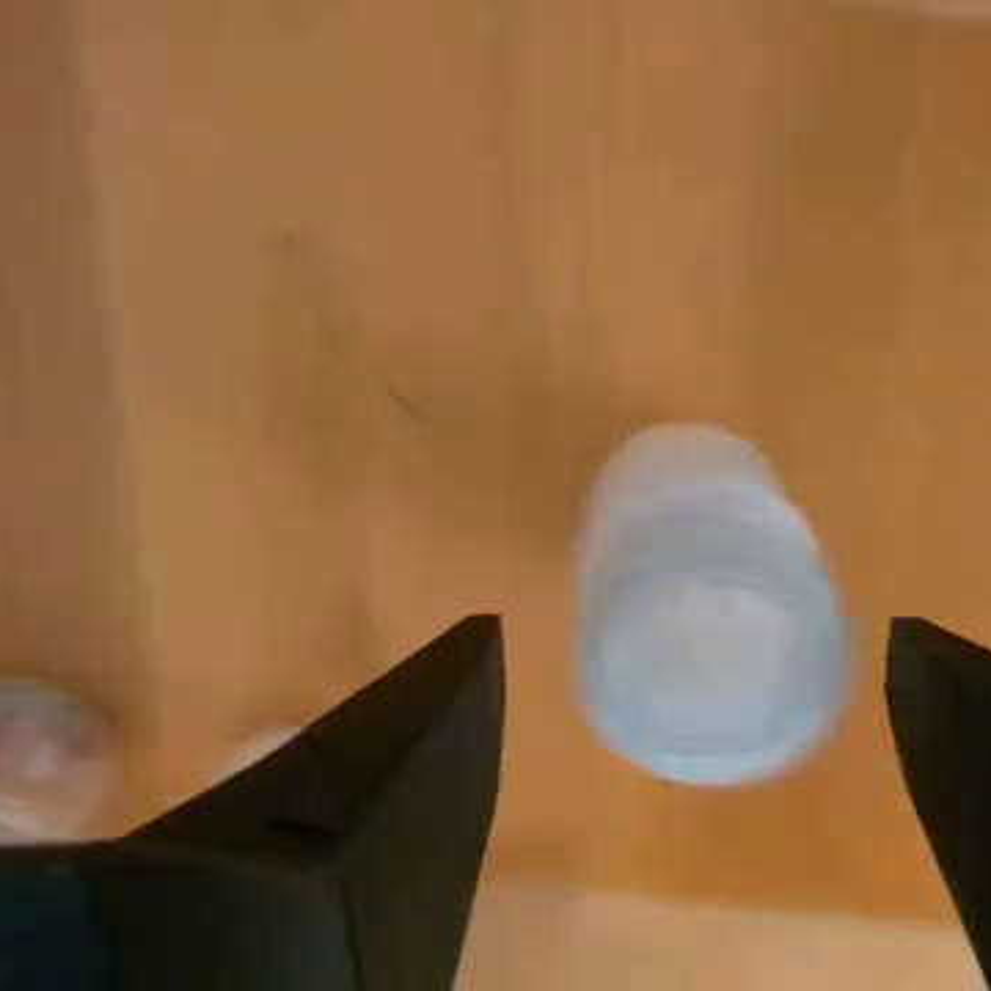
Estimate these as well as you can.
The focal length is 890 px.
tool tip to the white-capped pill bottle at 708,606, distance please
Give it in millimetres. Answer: Roughly 9 millimetres
